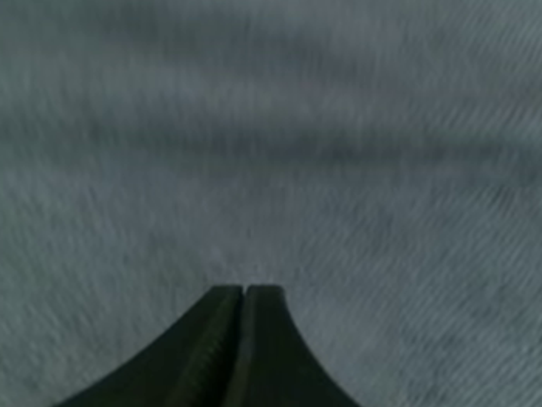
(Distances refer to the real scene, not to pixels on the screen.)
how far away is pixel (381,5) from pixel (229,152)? 63 mm
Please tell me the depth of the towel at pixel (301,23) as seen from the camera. 164 mm
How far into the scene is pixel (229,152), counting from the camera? 158 mm
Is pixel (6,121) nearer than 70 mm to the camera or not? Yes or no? no
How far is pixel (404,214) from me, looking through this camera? 167 mm
